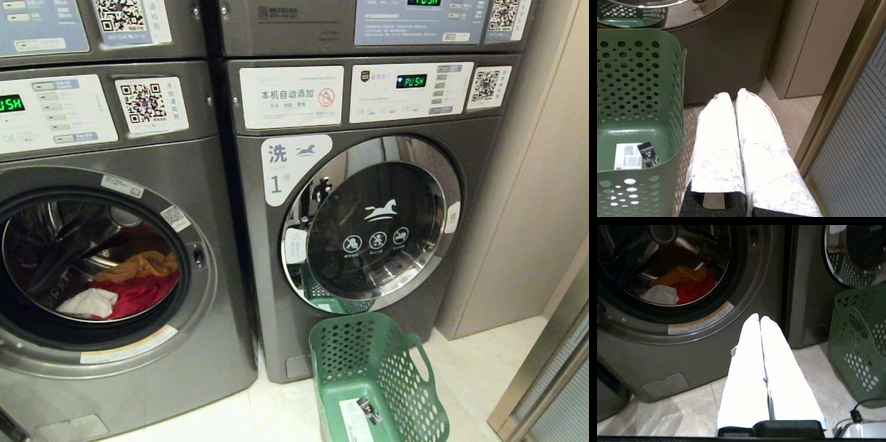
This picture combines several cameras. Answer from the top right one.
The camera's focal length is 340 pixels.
Prompt: Camera distance of point (864, 80)? (in inches) Digits only.
Response: 21

Prompt: What is the distance between the camera and point (790, 89)? (in inches) Digits only.
Response: 42

Prompt: Depth reading at point (608, 214)? (in inches) Digits only.
Response: 24

Prompt: Along the viewing direction, how far away is the basket seen at (600, 136)? (in inches) Digits only.
Response: 35

